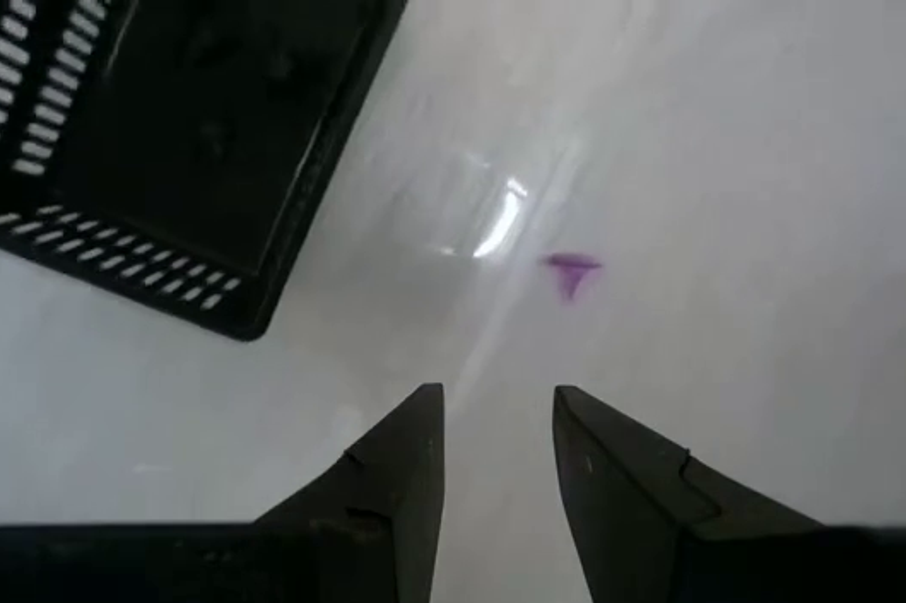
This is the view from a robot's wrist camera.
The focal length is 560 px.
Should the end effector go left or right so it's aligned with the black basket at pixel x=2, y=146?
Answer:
Left.
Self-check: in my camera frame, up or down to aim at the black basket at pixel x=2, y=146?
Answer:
Up.
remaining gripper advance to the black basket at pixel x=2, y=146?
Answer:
9.5 cm.
